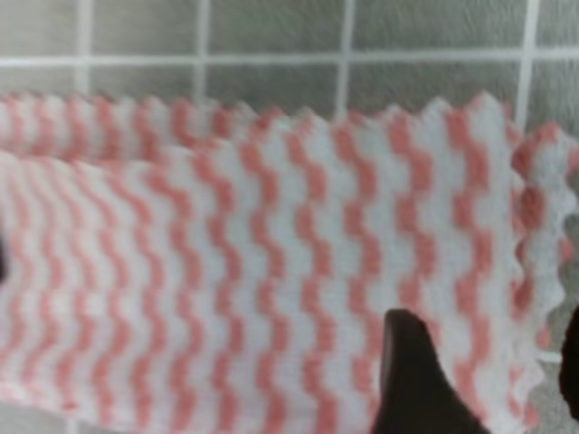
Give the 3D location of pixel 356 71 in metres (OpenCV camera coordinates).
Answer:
(0.021, -0.045, 0.155)

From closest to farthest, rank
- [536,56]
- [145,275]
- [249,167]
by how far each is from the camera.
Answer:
[536,56] → [249,167] → [145,275]

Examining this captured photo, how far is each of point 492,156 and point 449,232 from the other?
0.072 ft

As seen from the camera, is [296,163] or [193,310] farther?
[193,310]

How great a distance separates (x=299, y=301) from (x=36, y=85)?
4.93 inches

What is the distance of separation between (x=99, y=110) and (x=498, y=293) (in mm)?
140

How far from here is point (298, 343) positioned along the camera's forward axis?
164 millimetres

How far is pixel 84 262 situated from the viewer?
19.4 cm

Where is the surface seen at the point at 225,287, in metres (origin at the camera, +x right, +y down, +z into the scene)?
(-0.017, 0.017, 0.173)

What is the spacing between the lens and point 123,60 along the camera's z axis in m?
0.185

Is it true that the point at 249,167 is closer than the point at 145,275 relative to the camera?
Yes

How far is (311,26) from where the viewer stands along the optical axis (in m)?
0.158

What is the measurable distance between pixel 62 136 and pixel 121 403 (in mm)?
95

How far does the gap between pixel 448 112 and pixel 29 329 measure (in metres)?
0.161

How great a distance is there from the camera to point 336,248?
0.510ft

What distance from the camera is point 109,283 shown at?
19.0cm

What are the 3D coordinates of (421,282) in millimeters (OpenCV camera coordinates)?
(37, 13, 144)

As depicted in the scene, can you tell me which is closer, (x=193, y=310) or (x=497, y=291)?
(x=497, y=291)

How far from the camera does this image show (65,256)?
0.647 ft

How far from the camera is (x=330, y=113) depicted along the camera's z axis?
0.159 metres

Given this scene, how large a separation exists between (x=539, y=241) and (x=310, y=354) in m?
0.069

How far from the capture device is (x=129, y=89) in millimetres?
185

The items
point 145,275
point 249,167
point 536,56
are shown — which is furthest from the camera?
point 145,275
